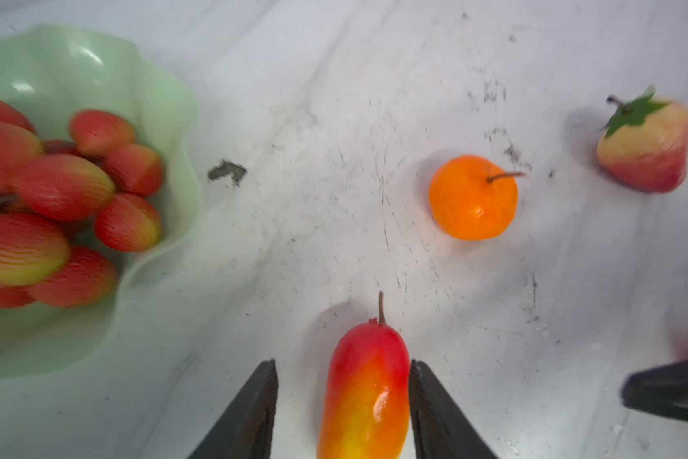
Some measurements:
end effector lateral offset to the fruit bowl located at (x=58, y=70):
8.3 in left.
the orange located at (x=474, y=193) L/R of the jaws:
Right.
the fruit bowl forward offset from the jaw tips along the gripper's pointing direction:
6.7 in.
the orange located at (x=474, y=193) ahead of fingertips along the tool axis:
4.5 in.
